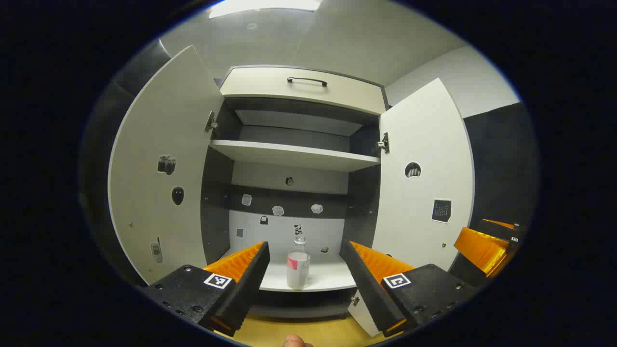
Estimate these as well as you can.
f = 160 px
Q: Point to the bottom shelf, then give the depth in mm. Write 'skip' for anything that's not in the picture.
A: 328,277, 411 millimetres
